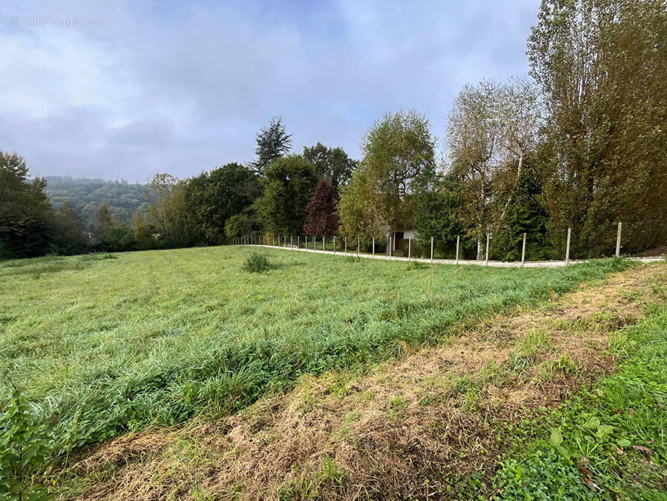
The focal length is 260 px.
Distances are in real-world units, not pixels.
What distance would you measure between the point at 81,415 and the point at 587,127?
48.2 feet

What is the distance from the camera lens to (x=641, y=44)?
8.71m

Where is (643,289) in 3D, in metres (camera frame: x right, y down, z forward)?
(5.09, 0.64, 4.21)

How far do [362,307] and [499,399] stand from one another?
274cm

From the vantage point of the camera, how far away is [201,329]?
416cm

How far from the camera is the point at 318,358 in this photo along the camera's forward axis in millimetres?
2947

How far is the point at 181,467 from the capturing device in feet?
5.33

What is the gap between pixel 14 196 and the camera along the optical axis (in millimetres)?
23438

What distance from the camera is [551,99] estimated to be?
10.6 metres

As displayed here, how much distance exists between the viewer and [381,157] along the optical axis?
679 inches

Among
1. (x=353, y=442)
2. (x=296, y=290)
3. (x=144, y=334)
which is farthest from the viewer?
(x=296, y=290)

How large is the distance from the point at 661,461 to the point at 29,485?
142 inches

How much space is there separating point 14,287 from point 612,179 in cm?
2144

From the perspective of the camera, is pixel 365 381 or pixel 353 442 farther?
pixel 365 381

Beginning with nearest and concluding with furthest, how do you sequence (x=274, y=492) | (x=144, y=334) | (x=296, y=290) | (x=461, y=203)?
(x=274, y=492), (x=144, y=334), (x=296, y=290), (x=461, y=203)

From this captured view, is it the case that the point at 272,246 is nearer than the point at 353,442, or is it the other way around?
the point at 353,442

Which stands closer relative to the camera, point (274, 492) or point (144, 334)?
point (274, 492)

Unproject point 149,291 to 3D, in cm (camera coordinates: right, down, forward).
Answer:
(-532, 118, 739)

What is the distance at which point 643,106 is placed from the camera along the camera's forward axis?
8375 mm

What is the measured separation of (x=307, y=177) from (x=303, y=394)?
29.7 meters

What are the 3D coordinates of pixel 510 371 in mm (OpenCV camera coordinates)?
(1639, 1117, 2375)

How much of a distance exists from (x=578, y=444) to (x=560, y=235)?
11.9m

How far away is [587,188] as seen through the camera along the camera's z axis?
31.4 feet
